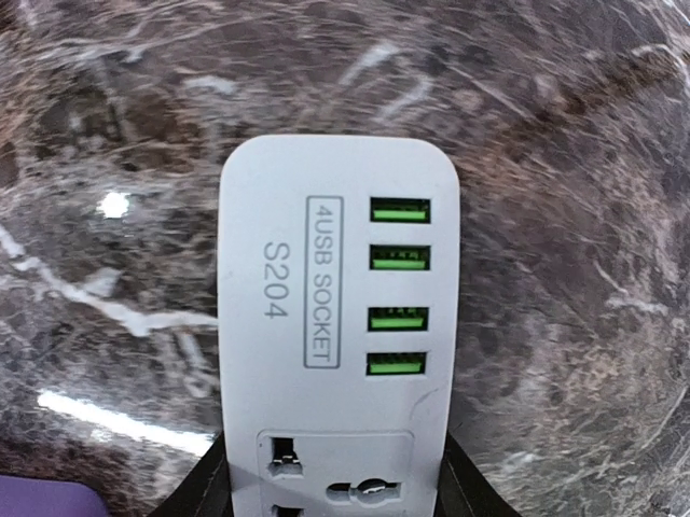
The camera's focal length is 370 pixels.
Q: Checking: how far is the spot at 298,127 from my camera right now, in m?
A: approximately 0.101 metres
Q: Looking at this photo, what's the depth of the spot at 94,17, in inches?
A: approximately 3.6 inches
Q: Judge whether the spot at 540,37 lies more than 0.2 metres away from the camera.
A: no
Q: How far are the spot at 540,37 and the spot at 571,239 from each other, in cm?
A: approximately 7.8 centimetres
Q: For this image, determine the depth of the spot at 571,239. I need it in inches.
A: approximately 4.4 inches
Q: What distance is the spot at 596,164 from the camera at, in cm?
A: approximately 11.2 centimetres
